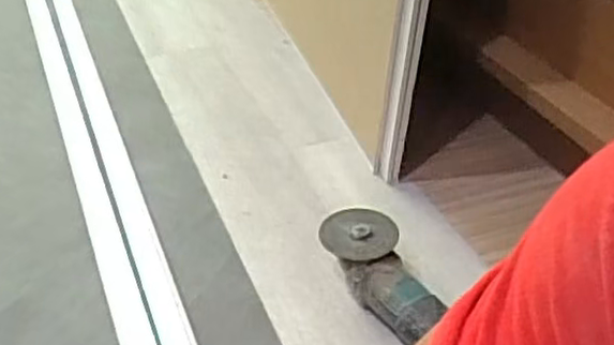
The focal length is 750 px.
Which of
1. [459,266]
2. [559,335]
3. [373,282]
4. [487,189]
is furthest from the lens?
[487,189]

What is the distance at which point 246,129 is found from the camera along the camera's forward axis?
1389mm

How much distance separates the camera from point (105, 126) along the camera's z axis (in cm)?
135.3

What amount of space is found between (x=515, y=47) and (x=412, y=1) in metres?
0.249

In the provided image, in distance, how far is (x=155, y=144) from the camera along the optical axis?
130.7 centimetres

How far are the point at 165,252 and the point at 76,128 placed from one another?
0.409 meters

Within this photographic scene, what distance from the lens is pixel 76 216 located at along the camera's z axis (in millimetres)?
1168

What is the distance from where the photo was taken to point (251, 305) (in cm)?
97.2

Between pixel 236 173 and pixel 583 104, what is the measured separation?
57.9cm

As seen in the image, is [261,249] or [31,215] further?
[31,215]

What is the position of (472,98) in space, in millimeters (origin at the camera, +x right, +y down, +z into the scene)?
(303, -136, 1341)

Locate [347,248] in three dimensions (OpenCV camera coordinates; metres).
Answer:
(0.053, 0.095, 0.934)

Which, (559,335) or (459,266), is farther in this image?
(459,266)

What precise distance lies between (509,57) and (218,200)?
55.7cm

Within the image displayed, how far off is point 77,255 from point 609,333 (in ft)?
3.154

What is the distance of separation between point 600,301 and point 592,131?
102.9 centimetres

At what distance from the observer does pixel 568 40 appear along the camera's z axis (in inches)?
51.29

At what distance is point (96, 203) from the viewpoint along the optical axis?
3.643ft

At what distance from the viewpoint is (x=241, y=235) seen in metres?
1.111

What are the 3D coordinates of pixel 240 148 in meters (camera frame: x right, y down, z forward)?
(-0.113, -0.042, 1.313)

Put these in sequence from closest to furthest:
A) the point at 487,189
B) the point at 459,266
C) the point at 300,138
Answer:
the point at 459,266 < the point at 487,189 < the point at 300,138

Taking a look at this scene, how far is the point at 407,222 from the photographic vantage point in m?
1.069

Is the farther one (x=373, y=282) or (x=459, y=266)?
(x=459, y=266)
